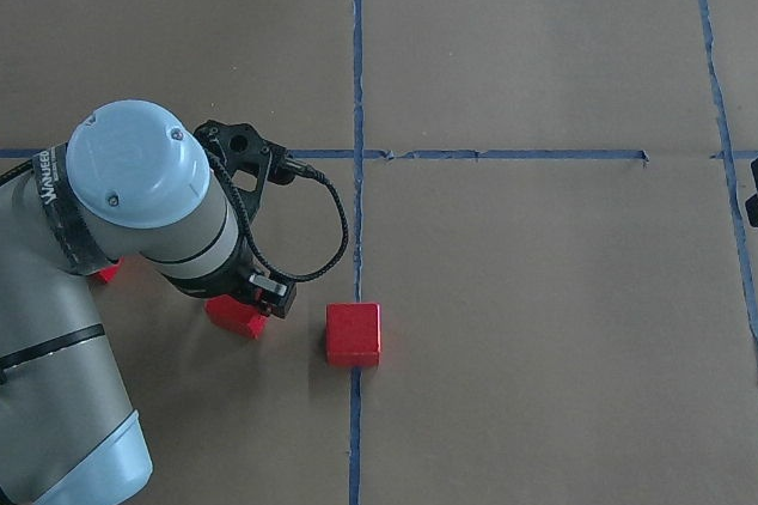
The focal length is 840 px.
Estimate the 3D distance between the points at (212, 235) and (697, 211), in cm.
54.3
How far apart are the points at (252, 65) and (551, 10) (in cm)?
35.1
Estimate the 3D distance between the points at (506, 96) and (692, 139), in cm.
20.6
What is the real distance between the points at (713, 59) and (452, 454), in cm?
53.2
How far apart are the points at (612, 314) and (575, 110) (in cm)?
23.5
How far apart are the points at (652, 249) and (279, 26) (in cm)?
47.8
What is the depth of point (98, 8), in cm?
96.5
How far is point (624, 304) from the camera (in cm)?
84.1
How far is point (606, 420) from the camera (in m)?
0.800
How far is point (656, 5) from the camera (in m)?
0.972
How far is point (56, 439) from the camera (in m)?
0.504
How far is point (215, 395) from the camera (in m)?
0.805
